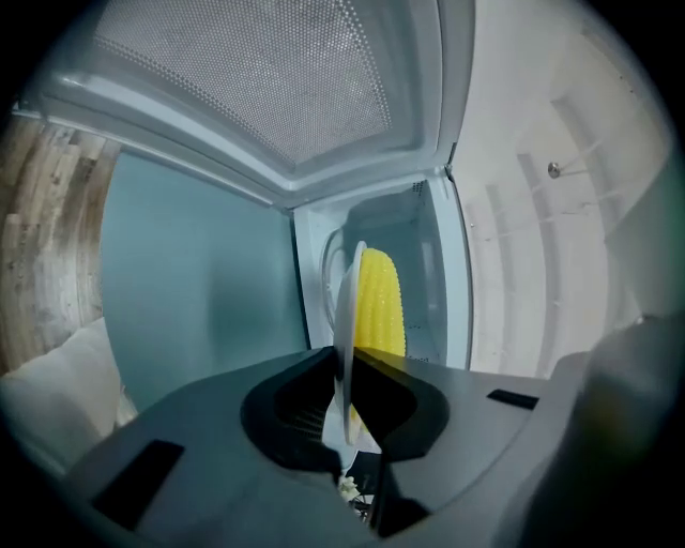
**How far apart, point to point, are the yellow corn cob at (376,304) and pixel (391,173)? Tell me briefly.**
Roughly 164 millimetres in a straight line.

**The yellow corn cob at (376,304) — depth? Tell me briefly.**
108 millimetres.

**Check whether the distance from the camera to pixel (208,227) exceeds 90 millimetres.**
Yes

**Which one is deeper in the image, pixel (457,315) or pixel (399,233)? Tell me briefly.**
My answer is pixel (399,233).

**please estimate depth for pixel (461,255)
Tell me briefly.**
168 millimetres.

